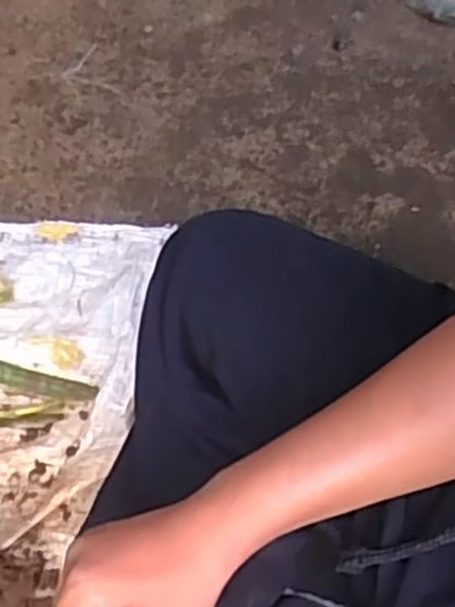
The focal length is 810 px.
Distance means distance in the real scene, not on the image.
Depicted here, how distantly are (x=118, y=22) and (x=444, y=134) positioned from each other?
535mm

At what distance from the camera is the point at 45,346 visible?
862 mm

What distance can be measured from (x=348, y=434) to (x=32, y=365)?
18.86 inches

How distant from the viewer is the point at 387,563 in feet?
1.672

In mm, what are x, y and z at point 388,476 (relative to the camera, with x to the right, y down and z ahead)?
(92, 98, 466)

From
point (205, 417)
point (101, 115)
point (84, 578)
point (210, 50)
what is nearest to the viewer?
point (84, 578)

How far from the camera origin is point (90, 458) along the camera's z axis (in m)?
0.788

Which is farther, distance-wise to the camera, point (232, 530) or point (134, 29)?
point (134, 29)

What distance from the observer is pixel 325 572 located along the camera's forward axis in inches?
24.68

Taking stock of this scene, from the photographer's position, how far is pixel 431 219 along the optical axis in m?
1.023

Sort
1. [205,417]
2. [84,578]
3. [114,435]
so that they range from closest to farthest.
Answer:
[84,578] → [205,417] → [114,435]

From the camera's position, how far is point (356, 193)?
1035 mm

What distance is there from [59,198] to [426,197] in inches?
18.52

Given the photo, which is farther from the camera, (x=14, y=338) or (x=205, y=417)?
(x=14, y=338)

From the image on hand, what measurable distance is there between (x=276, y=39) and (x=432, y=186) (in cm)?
37.5

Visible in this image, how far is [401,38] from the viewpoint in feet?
4.184

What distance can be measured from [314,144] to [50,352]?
0.469 m

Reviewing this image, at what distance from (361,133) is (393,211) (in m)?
0.154

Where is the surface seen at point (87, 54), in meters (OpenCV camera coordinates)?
(-0.210, -0.372, 1.189)

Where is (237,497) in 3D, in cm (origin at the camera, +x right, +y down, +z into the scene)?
(0.5, 11.0, 46.4)

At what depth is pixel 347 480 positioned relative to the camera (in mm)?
461

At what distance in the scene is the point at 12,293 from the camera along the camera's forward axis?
0.906 metres

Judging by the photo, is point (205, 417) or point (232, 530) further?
point (205, 417)
